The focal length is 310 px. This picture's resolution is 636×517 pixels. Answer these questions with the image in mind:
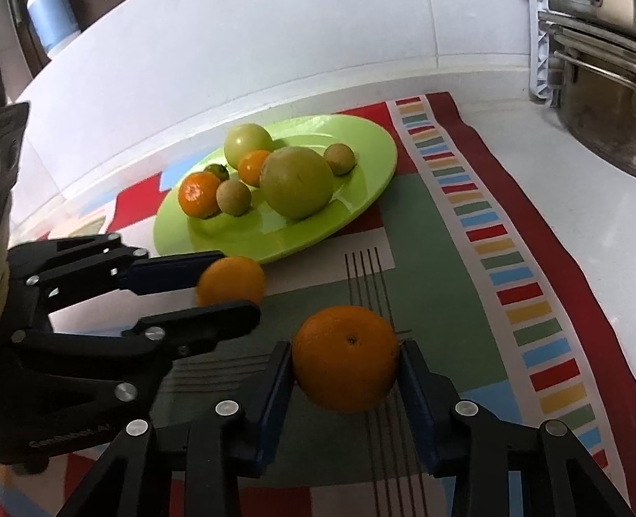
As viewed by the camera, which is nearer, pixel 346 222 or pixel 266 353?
pixel 266 353

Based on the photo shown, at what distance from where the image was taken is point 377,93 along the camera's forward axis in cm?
31.0

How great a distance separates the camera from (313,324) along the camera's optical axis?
112 millimetres

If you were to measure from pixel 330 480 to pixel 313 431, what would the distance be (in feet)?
0.079

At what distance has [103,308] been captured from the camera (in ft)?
0.754

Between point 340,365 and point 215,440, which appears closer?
point 215,440

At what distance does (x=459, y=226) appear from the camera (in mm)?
184

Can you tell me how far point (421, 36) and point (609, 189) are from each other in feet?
0.826

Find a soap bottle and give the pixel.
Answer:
(49,17)

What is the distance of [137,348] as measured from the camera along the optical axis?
0.091 metres

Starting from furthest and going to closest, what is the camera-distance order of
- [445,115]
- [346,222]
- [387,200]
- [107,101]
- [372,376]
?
[107,101] > [445,115] > [387,200] > [346,222] > [372,376]

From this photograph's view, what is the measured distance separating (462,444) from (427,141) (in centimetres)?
26.0

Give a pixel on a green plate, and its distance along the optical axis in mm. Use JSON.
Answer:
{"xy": [372, 190], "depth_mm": 199}

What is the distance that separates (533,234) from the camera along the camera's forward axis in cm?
16.3

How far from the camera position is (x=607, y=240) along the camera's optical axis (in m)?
0.140

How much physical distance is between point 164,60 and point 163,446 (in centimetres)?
37.8

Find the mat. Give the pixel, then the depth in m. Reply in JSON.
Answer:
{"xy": [443, 240], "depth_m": 0.180}

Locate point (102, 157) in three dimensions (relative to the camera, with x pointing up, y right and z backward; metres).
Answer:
(0.146, -0.317, -0.358)

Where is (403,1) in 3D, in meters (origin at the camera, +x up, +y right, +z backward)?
(0.278, 0.083, -0.242)

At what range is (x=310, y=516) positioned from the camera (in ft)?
0.321
